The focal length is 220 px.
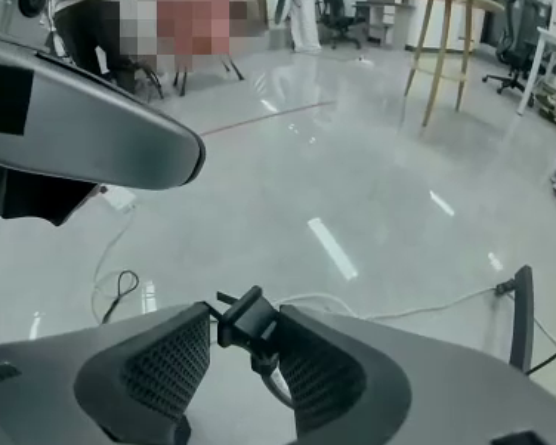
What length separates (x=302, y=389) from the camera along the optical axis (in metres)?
0.09

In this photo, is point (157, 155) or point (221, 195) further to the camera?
point (221, 195)

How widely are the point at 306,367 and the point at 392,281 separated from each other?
1.922 ft

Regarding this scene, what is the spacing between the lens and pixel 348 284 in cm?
58.2

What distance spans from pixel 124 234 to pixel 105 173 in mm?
785

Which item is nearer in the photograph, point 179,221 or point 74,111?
point 74,111

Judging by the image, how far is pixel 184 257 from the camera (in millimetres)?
630

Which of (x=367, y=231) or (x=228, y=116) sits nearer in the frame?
(x=367, y=231)

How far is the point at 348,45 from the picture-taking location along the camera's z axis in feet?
9.47

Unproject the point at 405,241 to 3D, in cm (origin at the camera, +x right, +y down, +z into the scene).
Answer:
(39.3, 6.5, 65.7)

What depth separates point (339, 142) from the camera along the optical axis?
3.299ft

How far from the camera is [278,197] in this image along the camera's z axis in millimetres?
786

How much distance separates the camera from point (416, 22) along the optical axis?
2.35m

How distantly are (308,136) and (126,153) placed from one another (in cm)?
107.9

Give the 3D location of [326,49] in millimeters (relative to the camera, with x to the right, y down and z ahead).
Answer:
(753, -2409, 2615)

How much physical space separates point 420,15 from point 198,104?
3.60 meters

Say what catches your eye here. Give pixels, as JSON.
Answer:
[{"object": "cable", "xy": [234, 325]}]

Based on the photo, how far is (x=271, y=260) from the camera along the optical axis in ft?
2.06
